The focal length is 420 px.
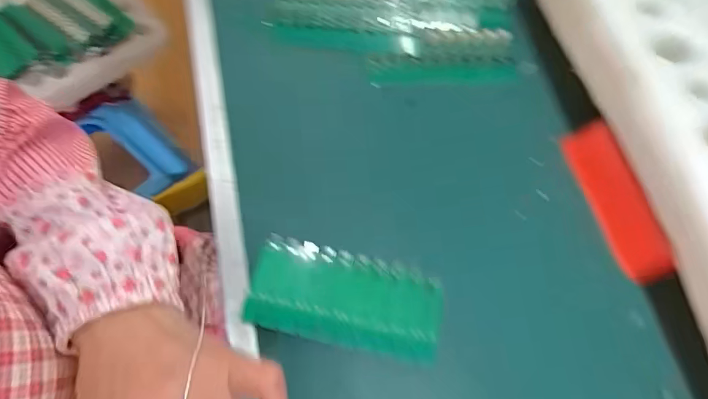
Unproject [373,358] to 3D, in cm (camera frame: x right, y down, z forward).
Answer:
(1.4, 11.2, 29.7)

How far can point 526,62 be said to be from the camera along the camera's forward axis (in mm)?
403

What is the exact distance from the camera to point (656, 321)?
31.5cm

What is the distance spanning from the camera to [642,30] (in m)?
0.293

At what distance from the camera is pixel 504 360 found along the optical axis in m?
0.345

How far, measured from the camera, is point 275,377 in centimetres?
21.0

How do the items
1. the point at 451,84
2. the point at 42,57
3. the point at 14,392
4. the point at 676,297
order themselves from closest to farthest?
the point at 14,392 → the point at 676,297 → the point at 451,84 → the point at 42,57

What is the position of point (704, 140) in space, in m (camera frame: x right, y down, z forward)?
(0.219, -0.037, 0.264)

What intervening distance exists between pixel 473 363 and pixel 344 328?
0.126m

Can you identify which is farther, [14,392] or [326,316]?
[326,316]

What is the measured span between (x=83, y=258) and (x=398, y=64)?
0.299 meters

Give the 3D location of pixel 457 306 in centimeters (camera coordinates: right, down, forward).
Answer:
(8.8, 9.0, 35.8)

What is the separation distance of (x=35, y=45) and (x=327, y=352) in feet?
2.090

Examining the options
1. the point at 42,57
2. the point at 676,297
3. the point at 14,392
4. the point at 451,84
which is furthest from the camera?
the point at 42,57

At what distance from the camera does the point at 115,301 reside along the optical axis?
0.233m

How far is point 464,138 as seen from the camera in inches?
14.83

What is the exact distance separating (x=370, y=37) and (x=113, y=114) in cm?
52.8

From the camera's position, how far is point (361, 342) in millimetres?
297

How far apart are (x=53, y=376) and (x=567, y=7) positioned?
1.430 ft

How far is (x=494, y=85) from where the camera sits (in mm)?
386

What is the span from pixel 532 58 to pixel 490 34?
0.151 feet

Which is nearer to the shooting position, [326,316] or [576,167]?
[326,316]

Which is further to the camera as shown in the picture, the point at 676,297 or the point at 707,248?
the point at 676,297
